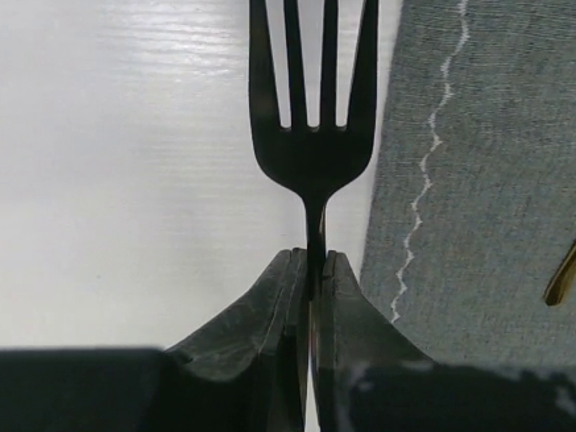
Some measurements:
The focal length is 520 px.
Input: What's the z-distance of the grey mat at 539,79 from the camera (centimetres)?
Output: 17.9 cm
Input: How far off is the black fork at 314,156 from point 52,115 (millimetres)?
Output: 118 mm
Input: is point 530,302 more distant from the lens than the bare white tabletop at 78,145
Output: yes
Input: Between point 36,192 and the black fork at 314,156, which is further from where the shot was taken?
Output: point 36,192
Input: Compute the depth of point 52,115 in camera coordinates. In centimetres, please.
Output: 19.0 cm
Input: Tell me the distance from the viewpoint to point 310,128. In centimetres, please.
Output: 11.4 cm
